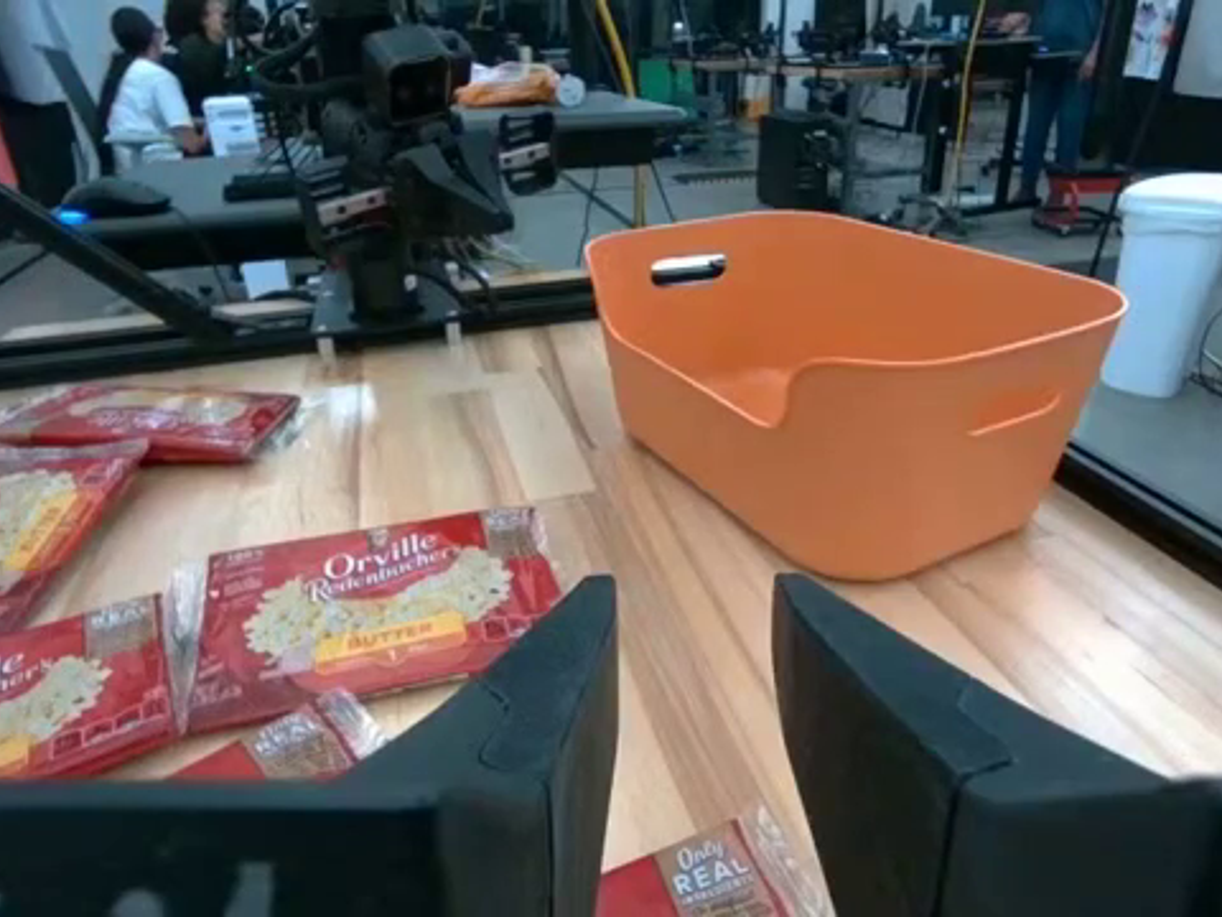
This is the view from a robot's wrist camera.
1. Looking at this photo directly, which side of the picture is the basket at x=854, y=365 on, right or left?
right
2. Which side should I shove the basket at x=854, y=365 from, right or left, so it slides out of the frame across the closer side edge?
left
